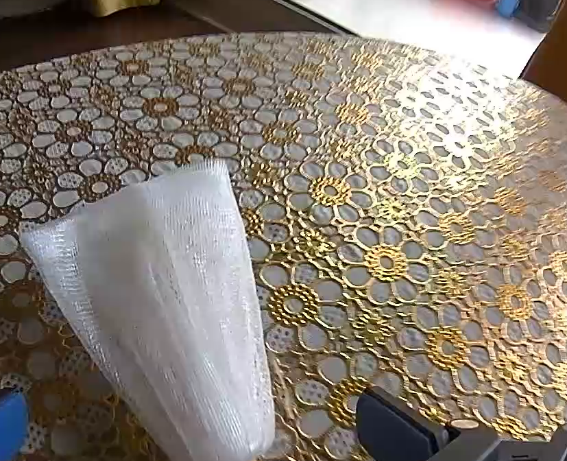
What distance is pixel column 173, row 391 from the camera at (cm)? 15.1 centimeters.
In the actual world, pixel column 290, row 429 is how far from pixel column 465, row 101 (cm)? 24.6 centimeters.
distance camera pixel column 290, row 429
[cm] 16.8 centimeters.
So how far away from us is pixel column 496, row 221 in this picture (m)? 0.251 meters.
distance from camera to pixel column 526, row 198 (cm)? 26.8 centimeters.
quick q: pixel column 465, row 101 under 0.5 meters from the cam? Yes.
